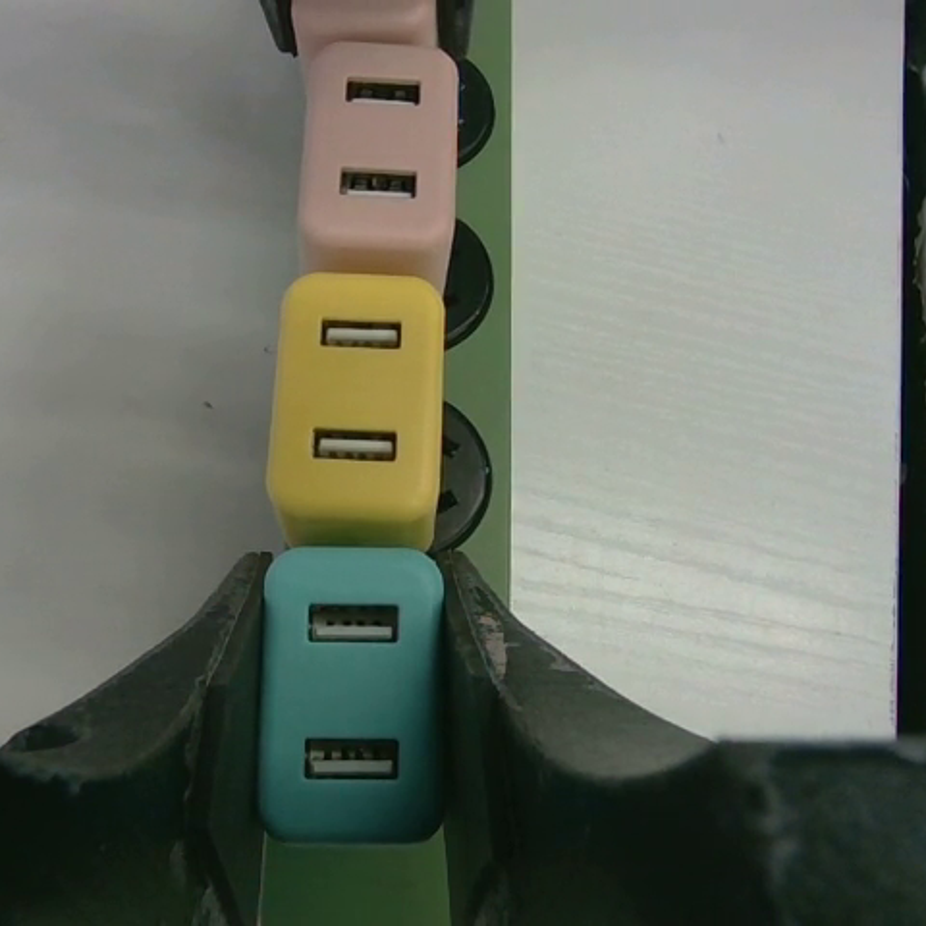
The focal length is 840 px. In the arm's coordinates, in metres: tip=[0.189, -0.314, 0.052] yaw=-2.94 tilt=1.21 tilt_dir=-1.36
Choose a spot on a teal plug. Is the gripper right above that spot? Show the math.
Teal plug: at (352, 695)
Spot straight below the gripper: (357, 570)
Gap right in the picture ≈ 0.000 m
Gap up in the picture ≈ -0.024 m
Picture right, in the arm's axes = (cos(yaw), sin(yaw)) = (cos(-2.94), sin(-2.94)) = (-0.980, -0.200)
Picture up, in the arm's axes = (-sin(yaw), cos(yaw)) = (0.200, -0.980)
Move = gap right × picture right + gap up × picture up = 0.000 × (-0.980, -0.200) + (-0.024) × (0.200, -0.980) = (-0.005, 0.024) m
Target = tip + move = (0.189, -0.314) + (-0.005, 0.024) = (0.184, -0.290) m
Length of the move = √((-0.005)² + 0.024²) = 0.025 m
Lined up (within 0.02 m)? 0.025 ≥ 0.02, so no
